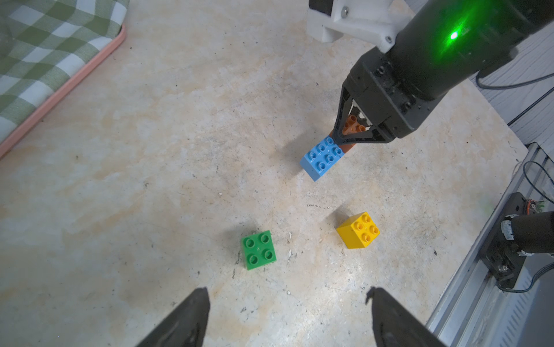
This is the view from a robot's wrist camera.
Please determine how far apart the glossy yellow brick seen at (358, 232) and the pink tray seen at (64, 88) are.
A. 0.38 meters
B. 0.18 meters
A
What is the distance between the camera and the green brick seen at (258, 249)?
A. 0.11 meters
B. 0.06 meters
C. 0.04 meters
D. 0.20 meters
D
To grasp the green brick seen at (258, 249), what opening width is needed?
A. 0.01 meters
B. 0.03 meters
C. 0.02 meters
B
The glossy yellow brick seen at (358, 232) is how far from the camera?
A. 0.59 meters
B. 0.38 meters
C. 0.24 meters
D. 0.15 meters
C
